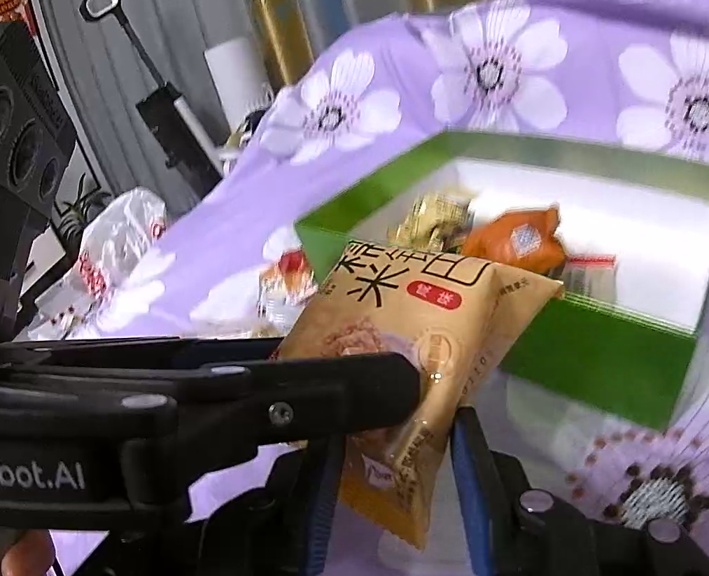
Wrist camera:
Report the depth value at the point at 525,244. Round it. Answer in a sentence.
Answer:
The camera is separated from the point at 525,244 by 22 cm.
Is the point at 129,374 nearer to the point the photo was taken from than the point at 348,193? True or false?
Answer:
True
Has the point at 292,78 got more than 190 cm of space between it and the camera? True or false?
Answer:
False
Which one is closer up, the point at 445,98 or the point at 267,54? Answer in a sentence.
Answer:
The nearer to the camera, of the point at 445,98 and the point at 267,54, is the point at 445,98.
